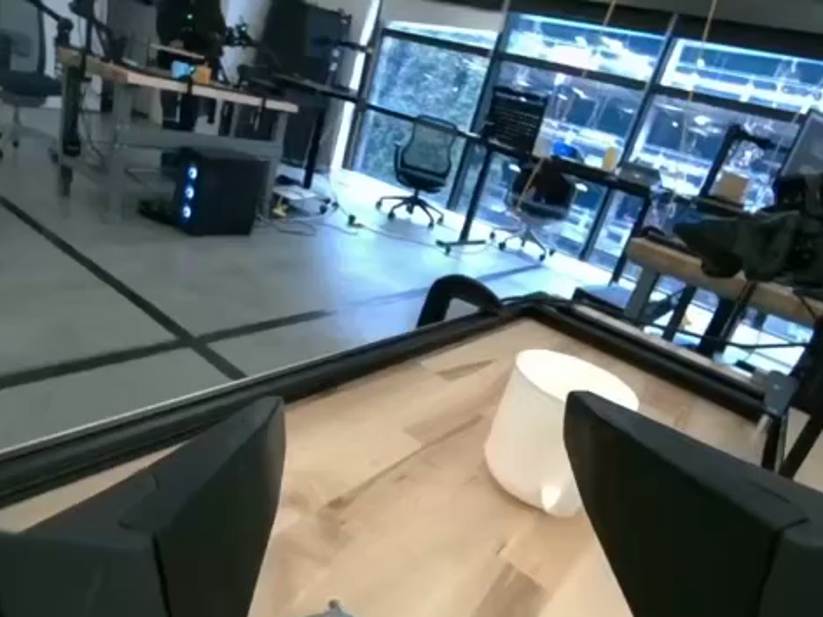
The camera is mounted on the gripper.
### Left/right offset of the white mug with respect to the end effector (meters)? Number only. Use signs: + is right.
0.105

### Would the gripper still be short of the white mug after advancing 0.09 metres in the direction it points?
Yes.

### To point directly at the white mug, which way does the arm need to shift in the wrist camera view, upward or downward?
down

